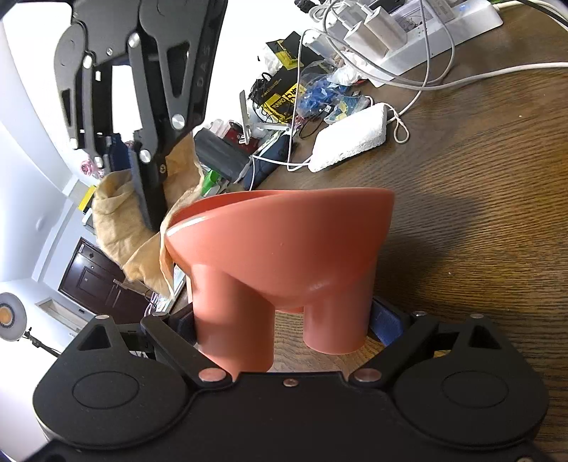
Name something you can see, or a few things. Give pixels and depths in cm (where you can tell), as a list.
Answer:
- wooden table [479,213]: 13.3 cm
- white power strip [445,35]: 21.1 cm
- cloth [120,227]
- terracotta-red bowl [284,234]: 9.2 cm
- white sponge block [351,139]: 28.1 cm

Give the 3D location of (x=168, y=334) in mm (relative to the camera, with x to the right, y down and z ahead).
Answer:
(-40, 34, 79)

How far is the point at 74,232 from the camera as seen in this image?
2.691m

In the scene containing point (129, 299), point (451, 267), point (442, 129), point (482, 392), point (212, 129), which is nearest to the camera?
point (482, 392)

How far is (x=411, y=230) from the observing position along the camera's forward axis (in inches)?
6.87

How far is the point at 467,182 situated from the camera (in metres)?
0.149

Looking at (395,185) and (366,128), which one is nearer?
(395,185)

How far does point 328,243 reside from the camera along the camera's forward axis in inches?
3.77

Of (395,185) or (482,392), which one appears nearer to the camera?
(482,392)

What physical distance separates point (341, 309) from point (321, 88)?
0.421 meters

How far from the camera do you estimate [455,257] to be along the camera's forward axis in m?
0.135

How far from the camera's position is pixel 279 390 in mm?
55

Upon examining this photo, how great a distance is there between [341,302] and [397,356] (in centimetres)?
4.5

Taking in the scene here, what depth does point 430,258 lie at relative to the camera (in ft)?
0.495

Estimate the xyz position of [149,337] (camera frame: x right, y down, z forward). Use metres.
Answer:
(-0.049, 0.036, 0.079)

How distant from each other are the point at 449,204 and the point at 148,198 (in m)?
0.203

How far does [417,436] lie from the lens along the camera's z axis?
1.43 inches
